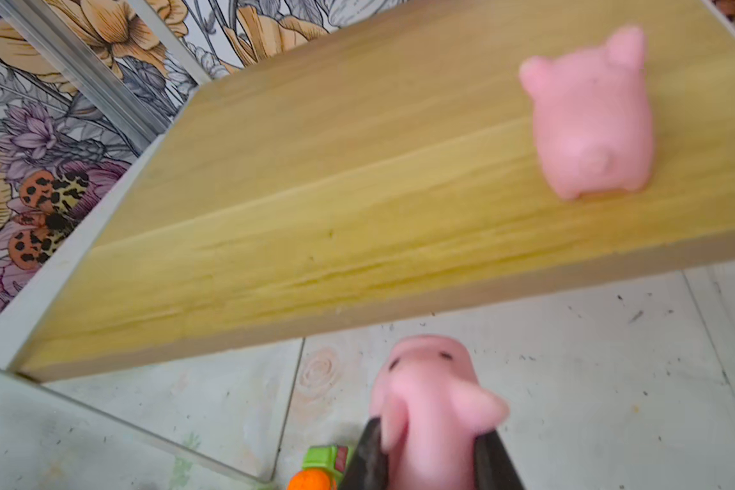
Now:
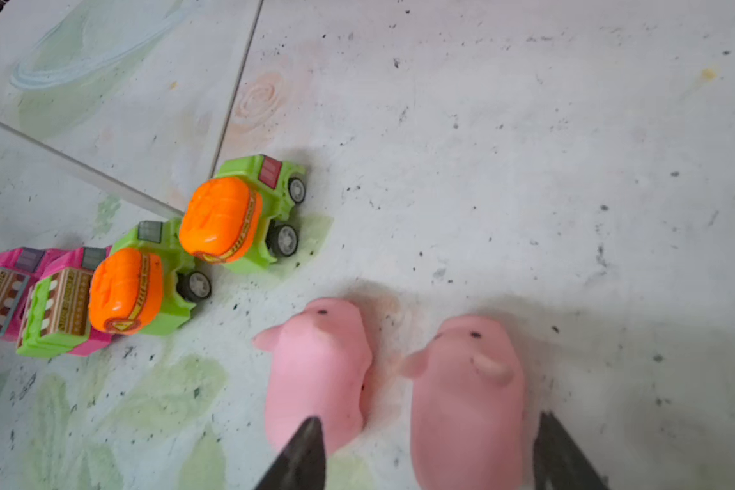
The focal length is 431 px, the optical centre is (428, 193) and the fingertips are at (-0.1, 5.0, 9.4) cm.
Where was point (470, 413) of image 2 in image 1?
out of view
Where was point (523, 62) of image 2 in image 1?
[517, 375]
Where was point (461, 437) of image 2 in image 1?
out of view
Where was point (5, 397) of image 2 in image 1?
out of view
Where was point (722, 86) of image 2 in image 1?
[644, 419]
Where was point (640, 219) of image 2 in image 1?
out of view
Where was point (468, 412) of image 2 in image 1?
out of view
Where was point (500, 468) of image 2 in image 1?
out of view
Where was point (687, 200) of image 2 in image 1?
out of view
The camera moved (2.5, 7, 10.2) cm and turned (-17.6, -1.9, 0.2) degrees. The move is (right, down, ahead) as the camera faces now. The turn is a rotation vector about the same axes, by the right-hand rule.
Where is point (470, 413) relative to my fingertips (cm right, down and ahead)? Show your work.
Same point in image 1: out of view, so can't triangulate
Estimated depth ≈ 10.6 cm
Right of the camera ≈ 1.0 cm
Down from the camera ≈ 5.0 cm
From the fingertips = (right, down, depth) - fingertips = (1.0, 5.0, 10.6) - (-0.1, 5.0, 9.4) = (1.1, 0.0, 1.2) cm
If I closed now, would that point be between the fingertips? maybe
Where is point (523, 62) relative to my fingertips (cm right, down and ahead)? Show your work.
Same point in image 1: (517, 375)
Lens distortion: small, but non-square pixels can throw off triangulation
Estimated depth ≈ 17.6 cm
Right of the camera ≈ 3.9 cm
Down from the camera ≈ -5.0 cm
From the fingertips = (right, down, depth) - fingertips = (3.9, -5.0, 17.6) - (-0.1, 5.0, 9.4) = (4.0, -10.0, 8.2) cm
If I closed now, would that point be between the fingertips? no
